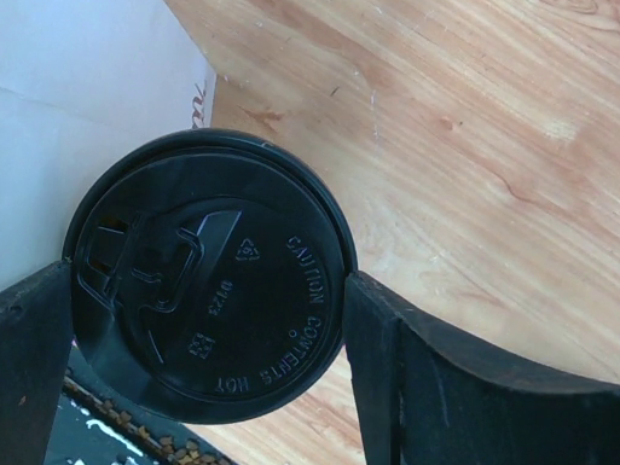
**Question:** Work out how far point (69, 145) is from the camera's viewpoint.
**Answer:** 14.9 centimetres.

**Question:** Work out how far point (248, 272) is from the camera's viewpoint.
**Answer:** 14.1 centimetres.

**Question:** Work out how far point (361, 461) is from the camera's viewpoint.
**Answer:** 35.5 centimetres.

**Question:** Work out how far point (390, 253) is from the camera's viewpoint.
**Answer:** 34.1 centimetres.

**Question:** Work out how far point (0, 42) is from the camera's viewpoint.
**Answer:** 11.0 centimetres.

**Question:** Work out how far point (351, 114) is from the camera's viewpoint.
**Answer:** 33.2 centimetres.

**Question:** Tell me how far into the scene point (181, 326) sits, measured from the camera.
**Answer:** 13.9 centimetres.

